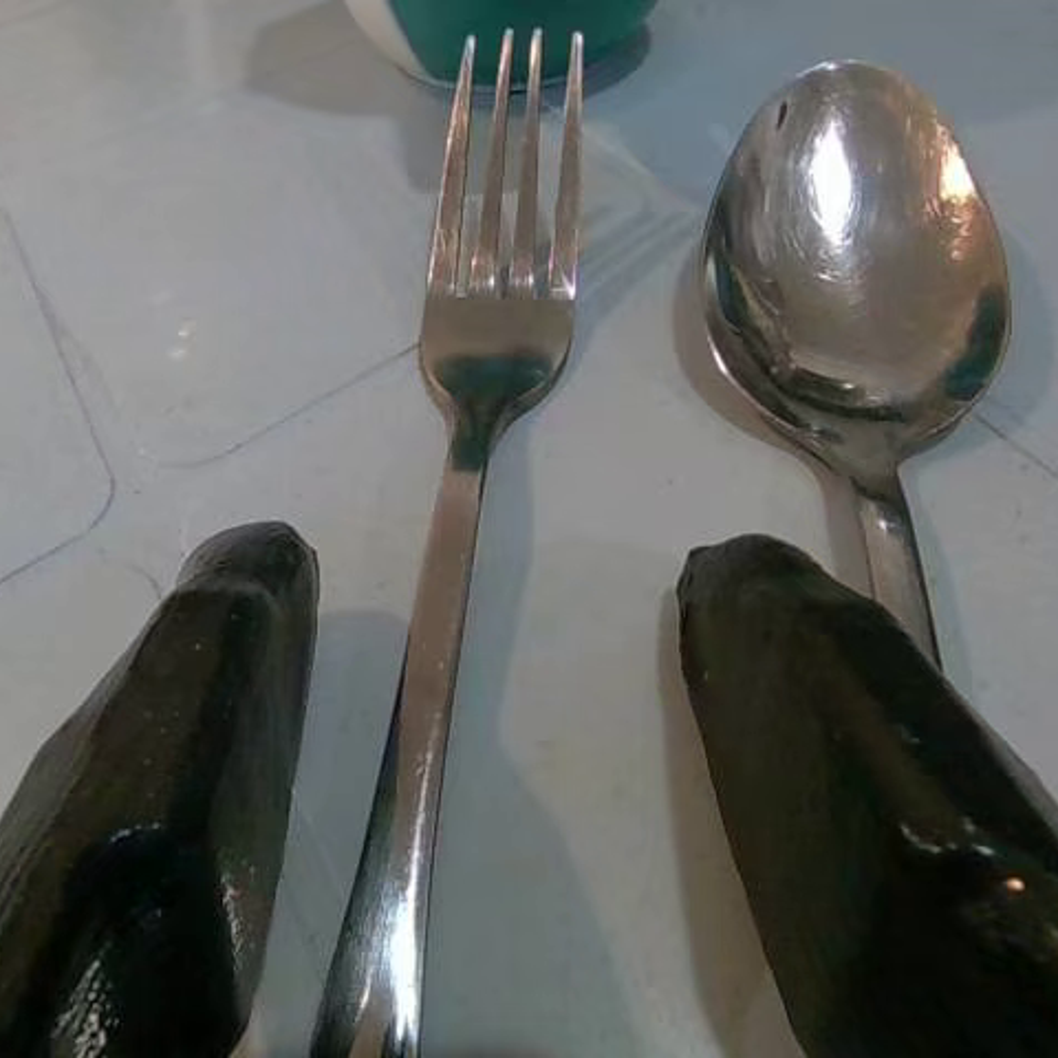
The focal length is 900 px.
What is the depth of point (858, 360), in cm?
11.6
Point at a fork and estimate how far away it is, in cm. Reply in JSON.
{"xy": [461, 505], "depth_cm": 11.5}
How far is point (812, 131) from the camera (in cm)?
12.4
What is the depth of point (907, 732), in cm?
6.4
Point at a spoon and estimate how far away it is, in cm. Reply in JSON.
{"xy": [854, 263], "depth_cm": 11.8}
